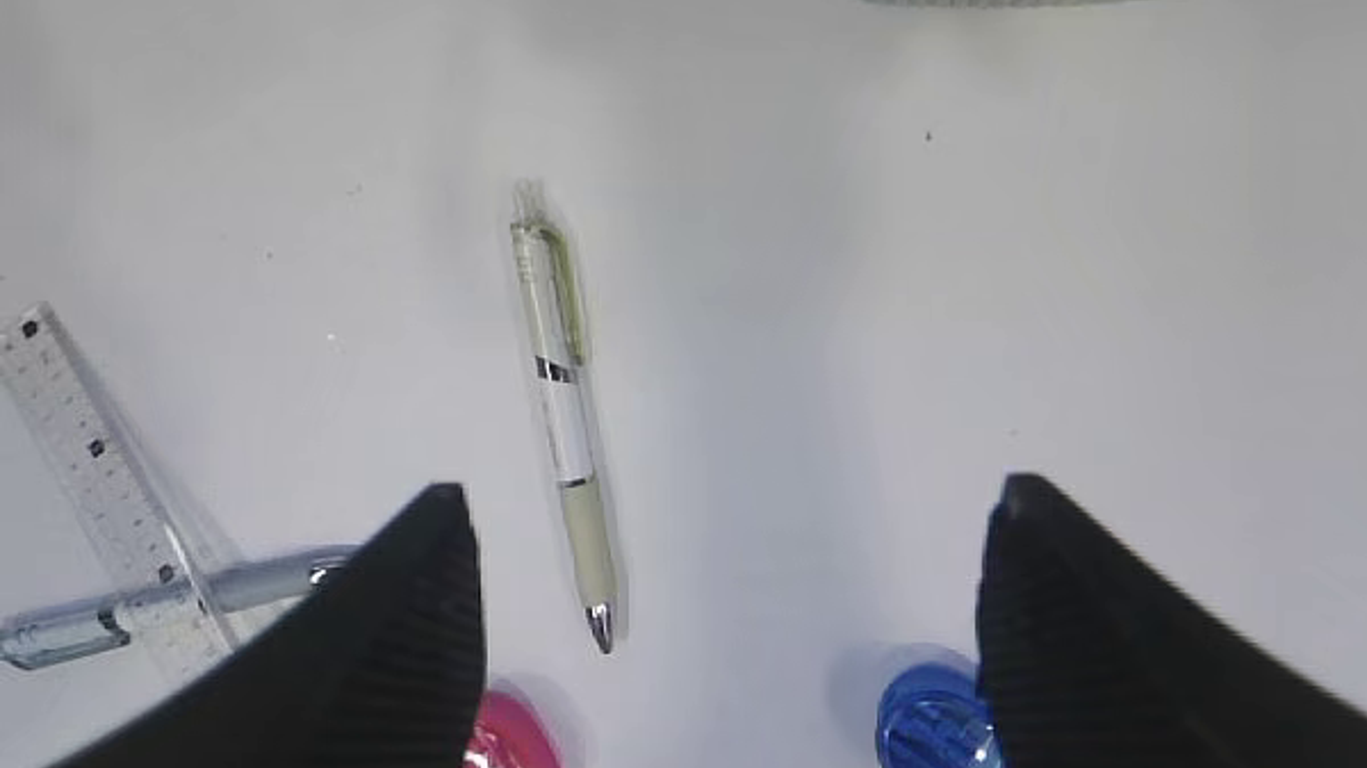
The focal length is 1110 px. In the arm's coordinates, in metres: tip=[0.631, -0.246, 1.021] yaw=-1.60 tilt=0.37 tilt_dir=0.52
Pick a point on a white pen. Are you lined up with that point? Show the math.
White pen: at (543, 263)
Going straight down, the gripper lands at: (854, 277)
Offset right in the image: about -0.098 m
Offset up in the image: about 0.003 m
Image right, in the arm's axes = (cos(yaw), sin(yaw)) = (cos(-1.60), sin(-1.60)) = (-0.029, -1.000)
Image up, in the arm's axes = (-sin(yaw), cos(yaw)) = (1.000, -0.029)
Move = offset right * image right + offset up * image up = -0.098 * (-0.029, -1.000) + 0.003 * (1.000, -0.029) = (0.006, 0.098) m
Target = tip + move = (0.631, -0.246) + (0.006, 0.098) = (0.637, -0.148) m
Length of the move = sqrt(0.006^2 + 0.098^2) = 0.098 m
Lined up (within 0.02 m)? 0.098 >= 0.02, so no
